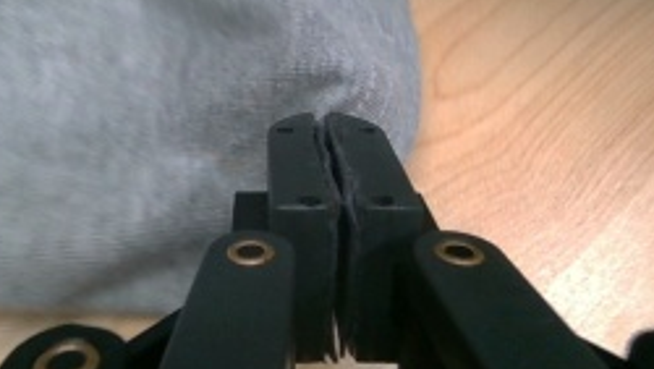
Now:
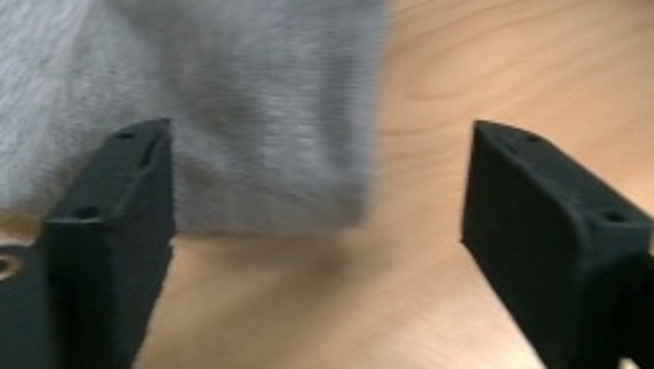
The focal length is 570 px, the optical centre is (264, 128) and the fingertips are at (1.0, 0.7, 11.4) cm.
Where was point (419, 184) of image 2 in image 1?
[462, 196]
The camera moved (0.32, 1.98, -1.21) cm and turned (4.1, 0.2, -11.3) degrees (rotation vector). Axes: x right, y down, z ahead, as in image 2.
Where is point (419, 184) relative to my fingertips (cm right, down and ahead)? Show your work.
Match in image 1: (462, 196)
Lens distortion: small
Without the rotation = (462, 196) rotated by (-4.1, -0.2, 11.3) degrees = (441, 275)
Shift in y = 275 − 184 = 91 px
Pixels from centre = 275 − 128 = 147 px
Depth = (focal length × move down − pixels from centre × move ahead) / shift = (570 × 1.98 − 147 × (-1.21)) / 91 = (1128.6 − (-177.87)) / 91 = 1306.47 / 91 = 14.4 cm
Right of the camera = (x − centre x) × depth / focal length = (419 − 264) × 14.4 / 570 = 3.9 cm
Down from the camera = (y − centre y) × depth / focal length = (184 − 128) × 14.4 / 570 = 1.4 cm
From the fingertips = (right, down, depth) − fingertips = (3.9, 1.4, 14.4) − (1.0, 0.7, 11.4) = (2.9, 0.7, 3.0) cm
Is that point where the fingertips would close? no
